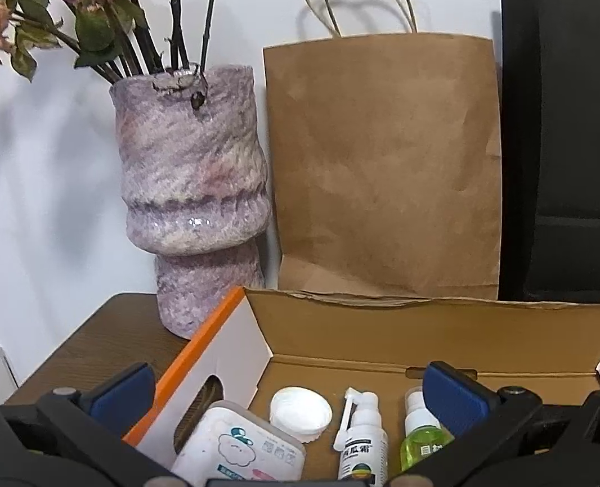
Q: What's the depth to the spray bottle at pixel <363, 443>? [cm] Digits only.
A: 22
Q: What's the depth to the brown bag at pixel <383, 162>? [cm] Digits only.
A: 35
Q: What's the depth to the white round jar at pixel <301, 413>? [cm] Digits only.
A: 26
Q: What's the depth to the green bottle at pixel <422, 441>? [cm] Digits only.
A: 22
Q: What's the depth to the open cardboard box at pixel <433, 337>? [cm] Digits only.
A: 31
